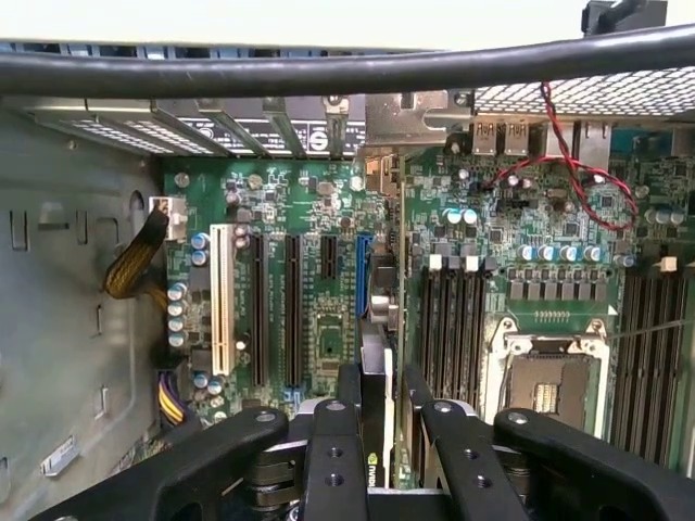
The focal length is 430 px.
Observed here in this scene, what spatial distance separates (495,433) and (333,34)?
100mm

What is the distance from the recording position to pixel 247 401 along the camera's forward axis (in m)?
0.26

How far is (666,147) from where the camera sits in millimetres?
234

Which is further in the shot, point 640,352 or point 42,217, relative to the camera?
point 640,352

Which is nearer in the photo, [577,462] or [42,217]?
[577,462]

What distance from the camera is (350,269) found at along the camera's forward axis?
0.25m

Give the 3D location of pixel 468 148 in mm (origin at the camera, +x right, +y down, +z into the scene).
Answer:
(67, -65, 235)

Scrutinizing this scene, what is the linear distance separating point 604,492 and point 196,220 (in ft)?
0.74

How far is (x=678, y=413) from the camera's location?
26.8cm

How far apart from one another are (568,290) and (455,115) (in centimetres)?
16.0

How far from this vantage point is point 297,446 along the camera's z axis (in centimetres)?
10.0

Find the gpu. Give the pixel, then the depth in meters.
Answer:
(377, 359), 0.145 meters

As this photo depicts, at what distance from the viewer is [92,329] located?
0.19m

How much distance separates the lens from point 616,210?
253 millimetres

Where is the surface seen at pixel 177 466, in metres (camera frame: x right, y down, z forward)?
(-0.033, 0.040, 0.084)

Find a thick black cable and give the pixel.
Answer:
[327,71]

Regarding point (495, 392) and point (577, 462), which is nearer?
point (577, 462)

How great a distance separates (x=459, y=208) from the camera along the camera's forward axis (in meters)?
0.25

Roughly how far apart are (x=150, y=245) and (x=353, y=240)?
4.36 inches
